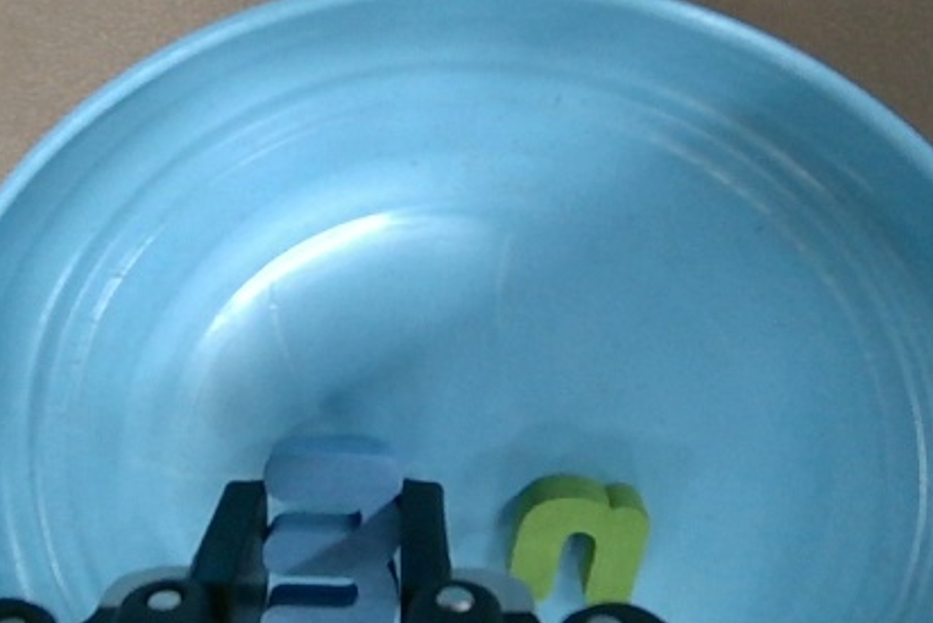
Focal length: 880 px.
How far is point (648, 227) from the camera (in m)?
0.151
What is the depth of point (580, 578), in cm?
16.7
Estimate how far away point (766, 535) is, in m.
0.163
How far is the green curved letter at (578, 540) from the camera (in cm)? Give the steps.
Actual size ≈ 2.5 cm
Opposite edges: (510, 540), (648, 540)
Size in pixels = 648 - 510 = 138 px
Distance = focal length · actual size / size in pixels = 880 · 2.5 / 138 = 15.9 cm
